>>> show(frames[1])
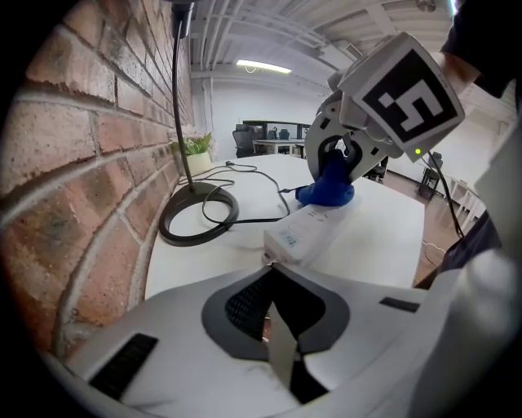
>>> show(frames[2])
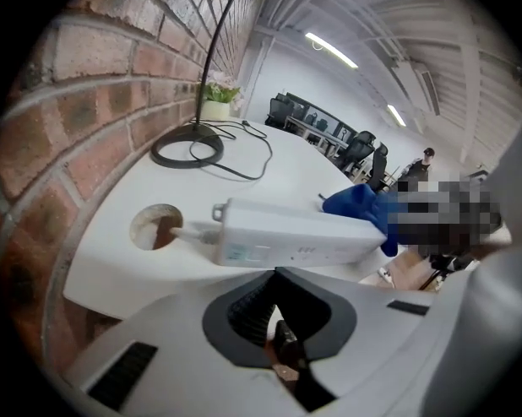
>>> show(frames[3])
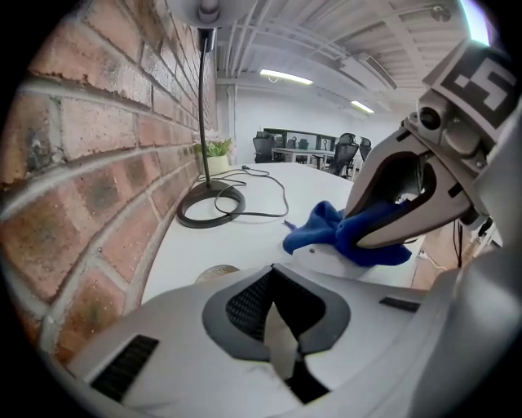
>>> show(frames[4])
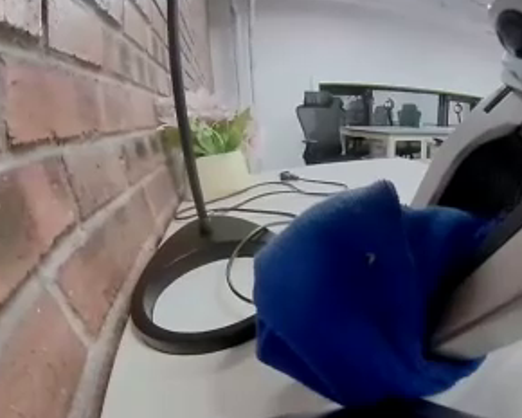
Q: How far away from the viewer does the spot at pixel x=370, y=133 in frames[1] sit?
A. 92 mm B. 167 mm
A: A
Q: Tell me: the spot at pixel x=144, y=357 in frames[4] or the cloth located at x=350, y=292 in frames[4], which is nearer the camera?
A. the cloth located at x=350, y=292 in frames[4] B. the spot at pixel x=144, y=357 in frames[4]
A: A
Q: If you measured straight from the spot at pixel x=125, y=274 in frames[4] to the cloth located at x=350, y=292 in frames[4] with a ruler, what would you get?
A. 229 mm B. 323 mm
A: A
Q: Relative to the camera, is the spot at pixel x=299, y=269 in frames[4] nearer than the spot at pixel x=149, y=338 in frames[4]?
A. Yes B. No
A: A
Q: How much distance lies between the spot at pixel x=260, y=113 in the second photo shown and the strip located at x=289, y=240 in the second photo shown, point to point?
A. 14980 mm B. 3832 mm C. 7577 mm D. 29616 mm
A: B
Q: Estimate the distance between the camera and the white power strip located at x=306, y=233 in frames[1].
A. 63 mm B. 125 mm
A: B
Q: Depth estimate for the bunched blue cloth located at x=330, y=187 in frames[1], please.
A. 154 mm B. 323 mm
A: A
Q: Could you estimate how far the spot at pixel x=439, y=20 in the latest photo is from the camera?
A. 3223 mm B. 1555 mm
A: A
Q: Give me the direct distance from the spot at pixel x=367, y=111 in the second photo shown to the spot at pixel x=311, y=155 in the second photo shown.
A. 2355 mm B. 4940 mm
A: B
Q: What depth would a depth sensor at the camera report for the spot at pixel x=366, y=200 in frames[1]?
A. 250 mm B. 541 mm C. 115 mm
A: A
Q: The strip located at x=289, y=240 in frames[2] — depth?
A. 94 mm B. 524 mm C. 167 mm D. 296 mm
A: A
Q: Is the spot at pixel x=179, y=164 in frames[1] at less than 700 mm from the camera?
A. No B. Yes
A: B
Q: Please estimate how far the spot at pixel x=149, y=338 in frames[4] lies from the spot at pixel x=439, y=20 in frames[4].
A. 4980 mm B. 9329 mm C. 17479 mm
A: A
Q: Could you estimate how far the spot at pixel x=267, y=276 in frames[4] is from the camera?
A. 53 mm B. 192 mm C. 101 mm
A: C
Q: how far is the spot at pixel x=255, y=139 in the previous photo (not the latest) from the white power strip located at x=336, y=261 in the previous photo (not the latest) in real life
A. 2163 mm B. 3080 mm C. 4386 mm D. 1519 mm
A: B
